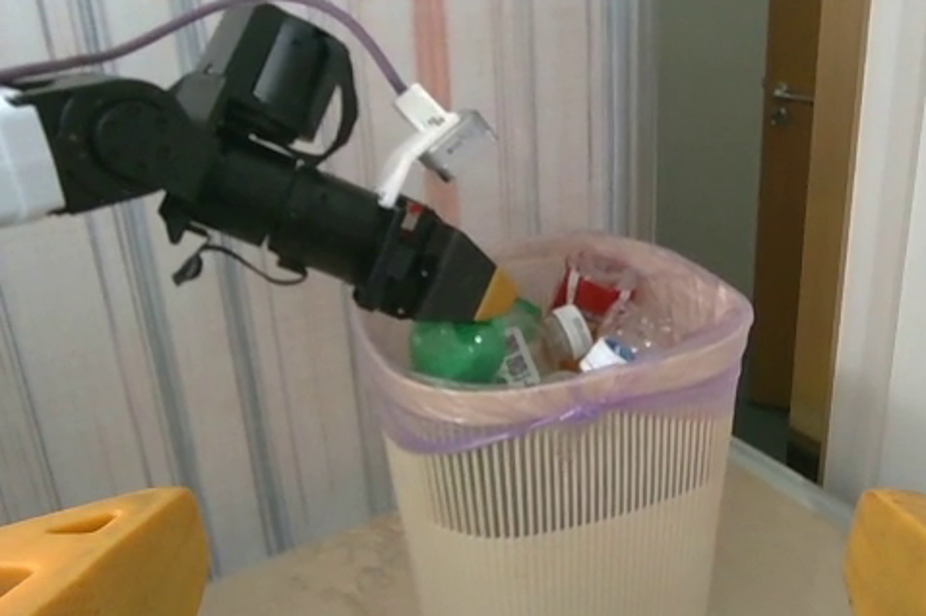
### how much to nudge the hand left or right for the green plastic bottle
The arm's lateral step to align the jaws with the green plastic bottle is 0.041 m to the left.

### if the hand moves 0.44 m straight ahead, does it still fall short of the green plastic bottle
No

